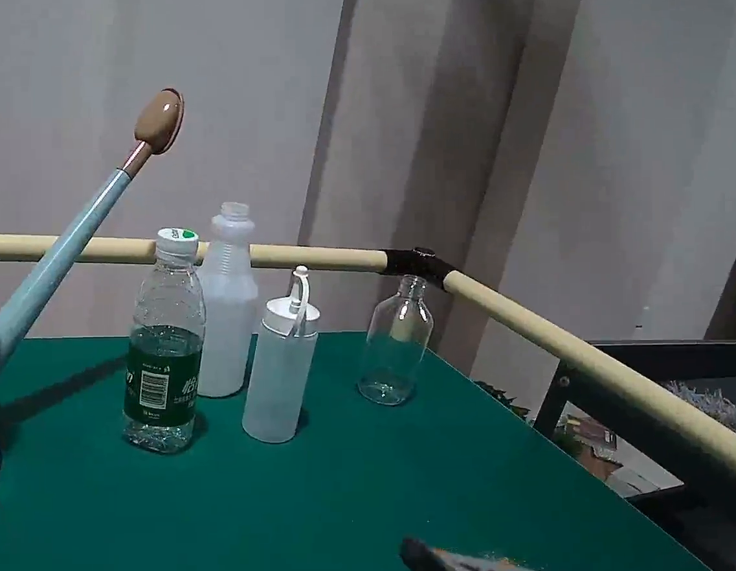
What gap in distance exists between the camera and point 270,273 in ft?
5.690

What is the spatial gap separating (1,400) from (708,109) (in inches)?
107.02

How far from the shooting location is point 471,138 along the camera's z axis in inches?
86.83

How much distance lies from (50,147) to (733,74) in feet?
9.578

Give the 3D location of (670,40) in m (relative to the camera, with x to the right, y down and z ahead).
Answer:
(1.042, -0.838, 2.288)

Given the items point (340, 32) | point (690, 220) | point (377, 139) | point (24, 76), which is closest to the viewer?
point (24, 76)

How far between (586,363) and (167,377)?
40.5cm

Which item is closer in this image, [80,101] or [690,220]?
[80,101]

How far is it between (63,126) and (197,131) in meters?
0.343

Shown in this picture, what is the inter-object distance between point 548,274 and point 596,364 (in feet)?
5.816

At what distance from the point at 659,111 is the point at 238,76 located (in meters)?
1.589

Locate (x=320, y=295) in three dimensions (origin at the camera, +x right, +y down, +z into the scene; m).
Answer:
(-0.142, 0.023, 2.094)

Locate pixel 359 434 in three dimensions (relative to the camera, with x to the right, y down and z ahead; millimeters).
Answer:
(-2, 143, 619)

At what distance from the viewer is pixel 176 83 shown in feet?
4.640

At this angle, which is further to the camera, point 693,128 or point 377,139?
point 693,128

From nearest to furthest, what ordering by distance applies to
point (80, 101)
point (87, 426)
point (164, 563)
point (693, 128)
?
point (164, 563) → point (87, 426) → point (80, 101) → point (693, 128)

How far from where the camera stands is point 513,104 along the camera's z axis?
2.222m

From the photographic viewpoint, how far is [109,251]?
24.84 inches

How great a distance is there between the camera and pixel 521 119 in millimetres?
2193

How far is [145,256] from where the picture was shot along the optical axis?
2.144 ft

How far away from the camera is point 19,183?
1445 mm

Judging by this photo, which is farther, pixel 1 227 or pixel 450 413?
pixel 1 227

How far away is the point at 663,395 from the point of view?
58.2 centimetres
